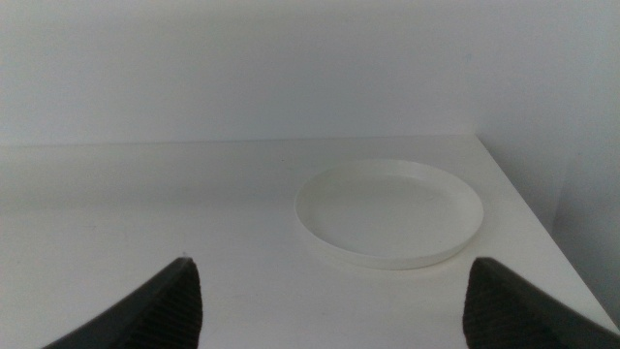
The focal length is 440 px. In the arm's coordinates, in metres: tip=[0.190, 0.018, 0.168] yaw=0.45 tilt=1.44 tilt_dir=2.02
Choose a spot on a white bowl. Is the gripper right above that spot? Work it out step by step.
White bowl: at (389, 211)
Spot straight below the gripper: below the image
Gap right in the image ≈ 0.076 m
Gap up in the image ≈ 0.301 m
Image right, in the arm's axes = (cos(yaw), sin(yaw)) = (cos(0.45), sin(0.45)) = (0.900, 0.435)
Image up, in the arm's axes = (-sin(yaw), cos(yaw)) = (-0.435, 0.900)
Move = gap right × image right + gap up × image up = 0.076 × (0.900, 0.435) + 0.301 × (-0.435, 0.900) = (-0.063, 0.304) m
Goal = tip + move = (0.190, 0.018) + (-0.063, 0.304) = (0.127, 0.322) m
Length of the move = √((-0.063)² + 0.304²) = 0.310 m
Lined up (within 0.02 m)? 0.310 ≥ 0.02, so no
